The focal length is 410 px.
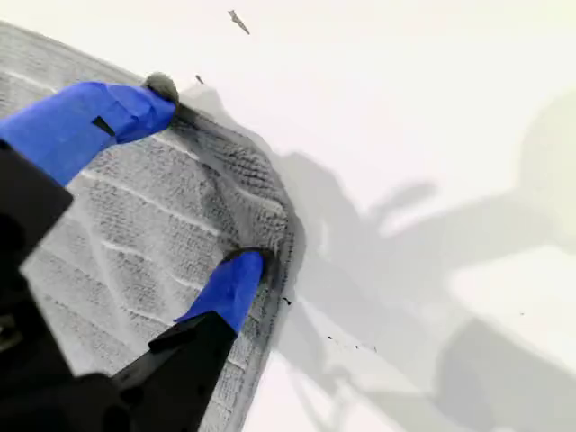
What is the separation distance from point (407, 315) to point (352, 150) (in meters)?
0.06

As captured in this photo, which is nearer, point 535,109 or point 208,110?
point 535,109

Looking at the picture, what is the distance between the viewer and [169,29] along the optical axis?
0.13 metres

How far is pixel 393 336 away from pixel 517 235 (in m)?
0.05

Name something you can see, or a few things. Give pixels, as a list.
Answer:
- towel [135,225]

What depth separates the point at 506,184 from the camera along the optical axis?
0.338ft

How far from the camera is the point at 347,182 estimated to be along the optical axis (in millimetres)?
122

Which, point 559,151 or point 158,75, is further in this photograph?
point 158,75

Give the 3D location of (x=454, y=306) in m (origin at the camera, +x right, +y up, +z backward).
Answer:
(0.049, -0.027, -0.122)

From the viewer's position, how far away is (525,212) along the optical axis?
0.10 meters

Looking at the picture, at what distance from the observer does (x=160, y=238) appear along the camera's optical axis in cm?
15.8

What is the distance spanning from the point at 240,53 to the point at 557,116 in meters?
0.09

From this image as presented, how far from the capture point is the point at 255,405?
0.594 feet

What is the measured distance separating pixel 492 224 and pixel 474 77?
0.04 metres

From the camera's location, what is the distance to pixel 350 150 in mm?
118

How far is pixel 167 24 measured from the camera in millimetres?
128

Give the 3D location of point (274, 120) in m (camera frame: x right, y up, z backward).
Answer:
(-0.005, 0.029, -0.125)

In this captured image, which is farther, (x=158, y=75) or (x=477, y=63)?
(x=158, y=75)
